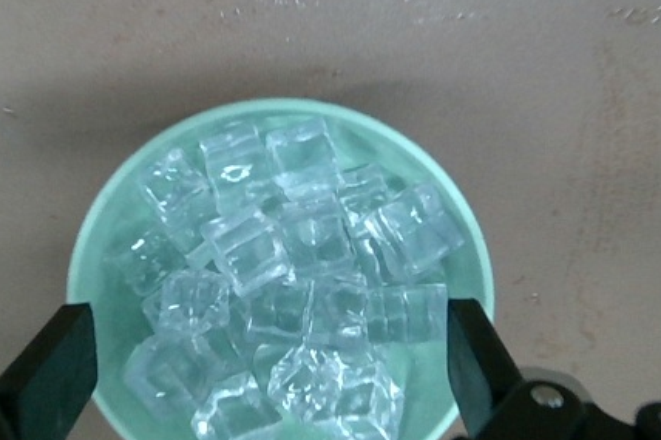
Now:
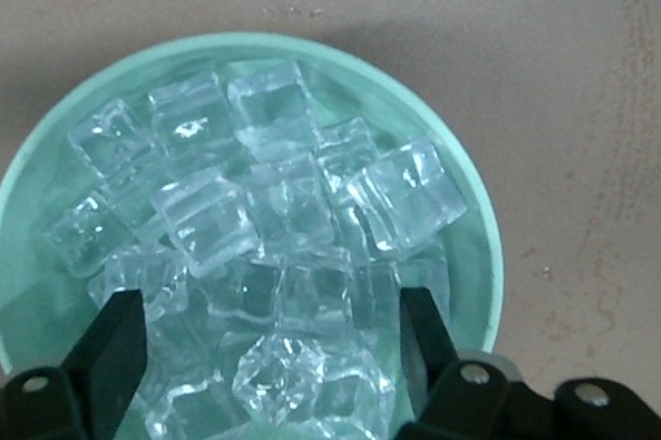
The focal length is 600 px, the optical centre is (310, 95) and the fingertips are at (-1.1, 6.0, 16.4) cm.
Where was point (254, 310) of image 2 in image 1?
[285, 326]
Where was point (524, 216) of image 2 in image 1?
[514, 249]
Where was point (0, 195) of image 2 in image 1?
[84, 227]
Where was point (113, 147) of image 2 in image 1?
[172, 187]
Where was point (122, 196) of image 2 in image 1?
[178, 228]
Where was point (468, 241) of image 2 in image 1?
[464, 269]
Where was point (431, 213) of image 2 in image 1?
[434, 245]
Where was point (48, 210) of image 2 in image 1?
[117, 239]
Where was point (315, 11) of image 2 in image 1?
[337, 71]
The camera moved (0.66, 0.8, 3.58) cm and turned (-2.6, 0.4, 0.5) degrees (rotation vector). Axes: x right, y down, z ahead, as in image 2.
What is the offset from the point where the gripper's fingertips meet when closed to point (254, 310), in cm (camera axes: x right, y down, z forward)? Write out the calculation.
Match in image 1: (285, 326)
Lens distortion: small
With the camera's turn undone = (285, 326) rotated by (2.6, -0.4, -0.5) degrees = (283, 296)
Parallax in x = 283 - 254 = 29 px
Pixels from centre = 283 - 310 = -27 px
Depth = (focal length * move right - pixels from centre * move ahead) / parallax = (600 * 0.66 - (-27) * 3.58) / 29 = (396 - (-96.66)) / 29 = 492.66 / 29 = 17.0 cm
Right of the camera = (x - centre x) * depth / focal length = (254 - 310) * 17.0 / 600 = -1.6 cm
Down from the camera = (y - centre y) * depth / focal length = (310 - 95) * 17.0 / 600 = 6.1 cm
Offset = (right, down, depth) - fingertips = (-1.6, 6.1, 17.0) - (-1.1, 6.0, 16.4) = (-0.5, 0.1, 0.6) cm
Is that point where the fingertips would close? maybe
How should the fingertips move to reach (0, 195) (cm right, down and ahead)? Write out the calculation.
Match in image 1: (84, 227)
Lens distortion: small
With the camera's turn undone = (84, 227) rotated by (2.6, -0.4, -0.5) degrees = (82, 201)
Parallax in x = 82 - 0 = 82 px
Pixels from centre = 82 - 310 = -228 px
Depth = (focal length * move right - pixels from centre * move ahead) / parallax = (600 * 0.66 - (-228) * 3.58) / 82 = (396 - (-816.24)) / 82 = 1212.24 / 82 = 14.8 cm
Right of the camera = (x - centre x) * depth / focal length = (0 - 310) * 14.8 / 600 = -7.6 cm
Down from the camera = (y - centre y) * depth / focal length = (195 - 95) * 14.8 / 600 = 2.5 cm
Offset = (right, down, depth) - fingertips = (-7.6, 2.5, 14.8) - (-1.1, 6.0, 16.4) = (-6.5, -3.5, -1.6) cm
Is that point where the fingertips would close? no
